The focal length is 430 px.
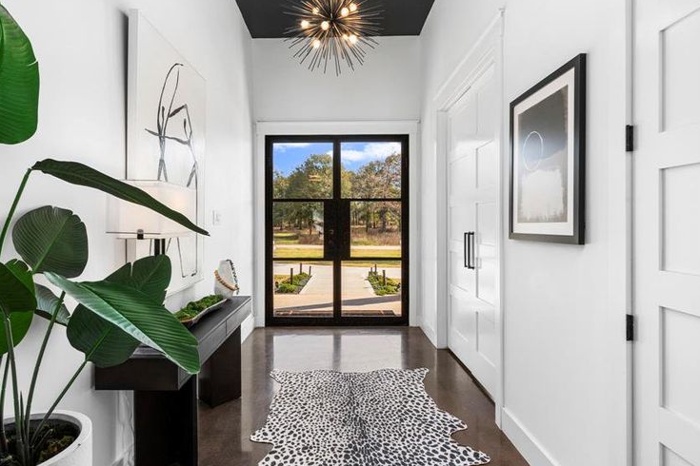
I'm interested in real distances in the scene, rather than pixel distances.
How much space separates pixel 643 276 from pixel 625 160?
0.39 meters

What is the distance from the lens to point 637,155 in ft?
4.74

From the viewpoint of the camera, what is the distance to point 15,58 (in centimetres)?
99

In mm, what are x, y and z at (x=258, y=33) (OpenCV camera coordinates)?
(-1042, -2266, 4769)

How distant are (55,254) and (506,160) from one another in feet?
7.32

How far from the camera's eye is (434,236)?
4226 millimetres

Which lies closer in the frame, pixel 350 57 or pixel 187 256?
pixel 187 256

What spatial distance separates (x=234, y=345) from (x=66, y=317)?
63.9 inches

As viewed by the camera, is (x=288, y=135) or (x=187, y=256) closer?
(x=187, y=256)

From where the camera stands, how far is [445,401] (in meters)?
2.89

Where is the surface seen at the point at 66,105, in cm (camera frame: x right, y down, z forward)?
(-107, -48, 155)

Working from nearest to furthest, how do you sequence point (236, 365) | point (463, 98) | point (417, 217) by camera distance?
point (236, 365) < point (463, 98) < point (417, 217)

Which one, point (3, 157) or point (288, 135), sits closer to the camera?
point (3, 157)

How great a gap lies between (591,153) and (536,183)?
0.44 meters

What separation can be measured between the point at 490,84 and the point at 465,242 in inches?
48.8

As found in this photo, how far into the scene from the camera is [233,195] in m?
3.98

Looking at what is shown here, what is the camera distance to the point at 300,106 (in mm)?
4904

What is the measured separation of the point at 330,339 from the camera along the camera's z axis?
14.6 feet

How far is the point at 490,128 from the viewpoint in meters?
2.97

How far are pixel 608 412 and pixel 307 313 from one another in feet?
12.4

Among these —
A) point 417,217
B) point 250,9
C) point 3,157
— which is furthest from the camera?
point 417,217

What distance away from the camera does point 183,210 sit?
6.54 ft

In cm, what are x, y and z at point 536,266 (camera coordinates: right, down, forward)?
(91, 17, 213)
